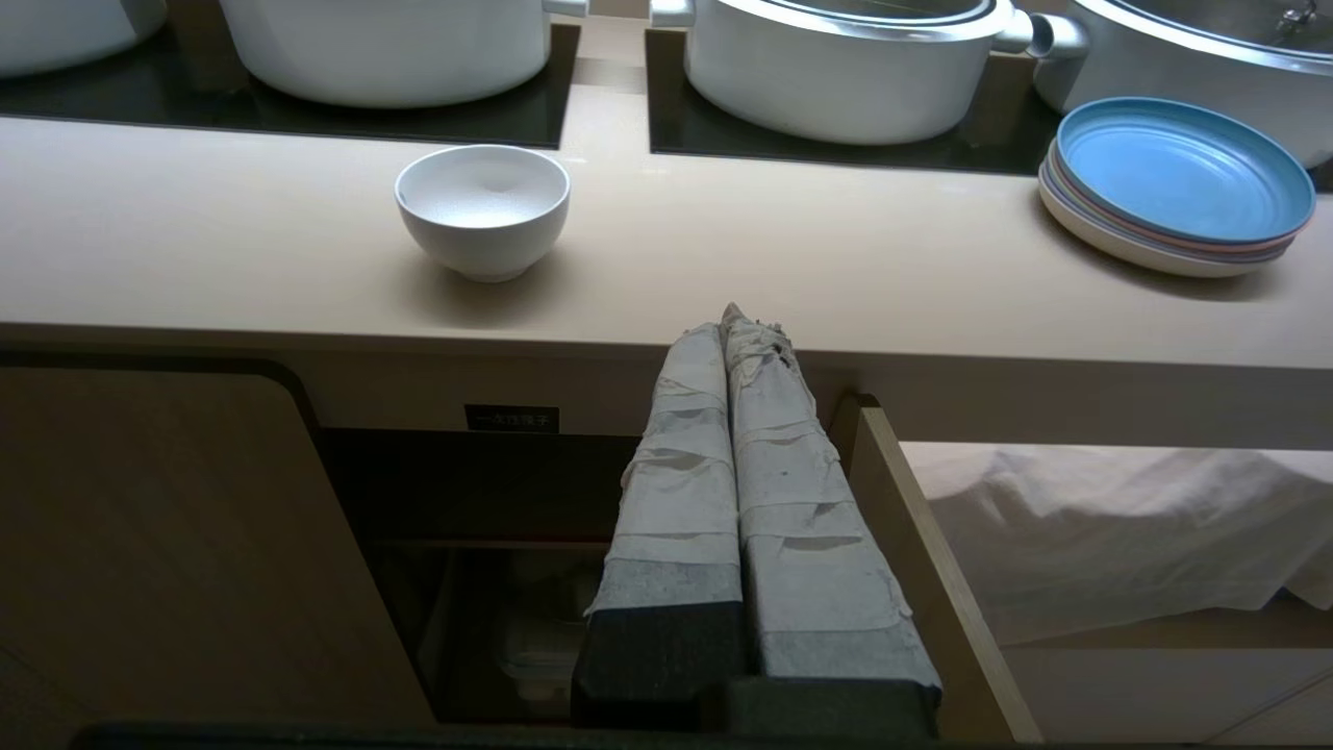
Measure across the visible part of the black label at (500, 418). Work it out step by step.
Physical span ≈ 6.8 cm
Edges: (465, 417), (558, 420)
Span in pixels = √((558 − 465)² + (420 − 417)²) = 93 px
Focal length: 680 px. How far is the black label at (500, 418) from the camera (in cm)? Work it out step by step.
Distance = focal length × physical span / span in pixels = 680 × 6.8 / 93 = 49.7 cm
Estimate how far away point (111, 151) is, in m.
0.57
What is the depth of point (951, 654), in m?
0.37
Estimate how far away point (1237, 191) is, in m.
0.57
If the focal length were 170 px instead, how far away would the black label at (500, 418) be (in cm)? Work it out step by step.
Distance = focal length × physical span / span in pixels = 170 × 6.8 / 93 = 12.4 cm
